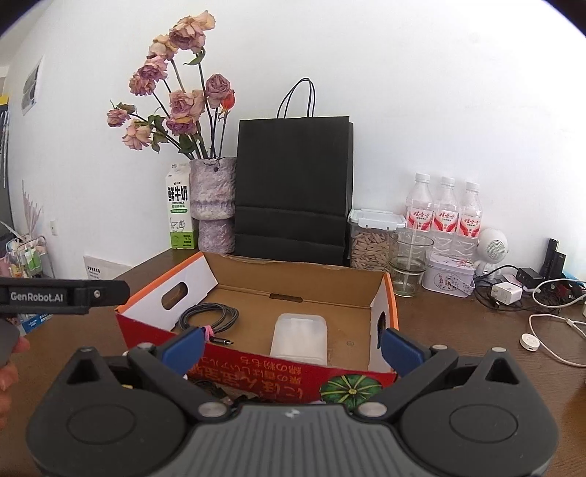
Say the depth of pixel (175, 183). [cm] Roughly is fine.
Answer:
65 centimeters, roughly.
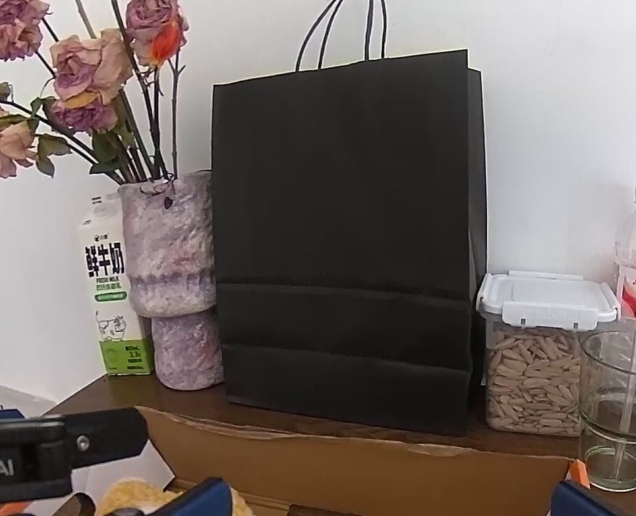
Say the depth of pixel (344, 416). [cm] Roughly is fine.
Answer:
45 centimeters, roughly.
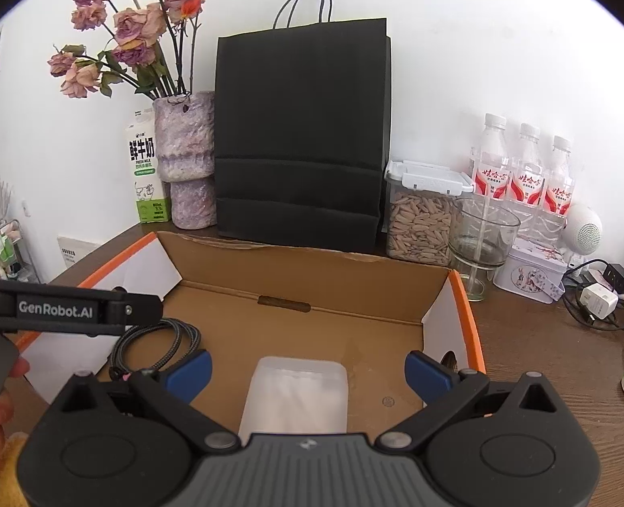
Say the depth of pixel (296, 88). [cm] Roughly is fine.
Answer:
35 centimeters, roughly.
